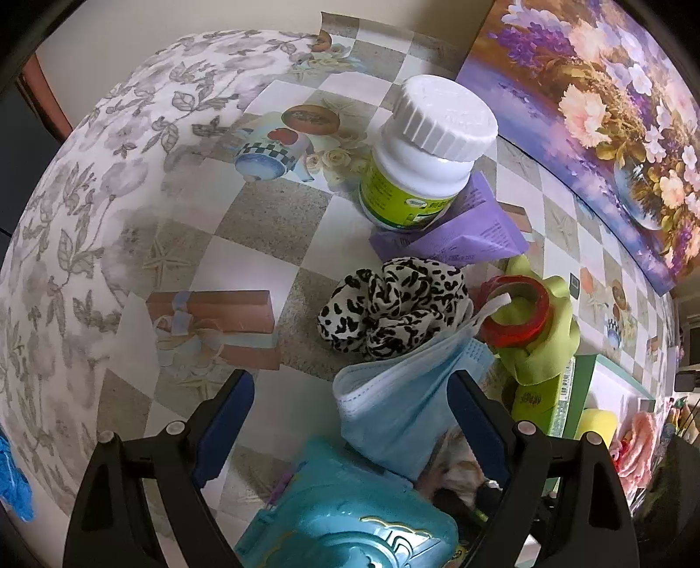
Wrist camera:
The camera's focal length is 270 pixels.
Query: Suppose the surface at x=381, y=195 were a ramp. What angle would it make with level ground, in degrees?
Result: 89°
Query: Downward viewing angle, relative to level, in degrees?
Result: 73°
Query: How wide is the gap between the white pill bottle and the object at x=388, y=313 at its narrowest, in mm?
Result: 25 mm
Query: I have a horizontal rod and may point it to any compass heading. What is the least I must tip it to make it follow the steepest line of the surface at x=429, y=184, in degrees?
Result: 76°
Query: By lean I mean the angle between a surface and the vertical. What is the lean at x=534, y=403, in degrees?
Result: 4°
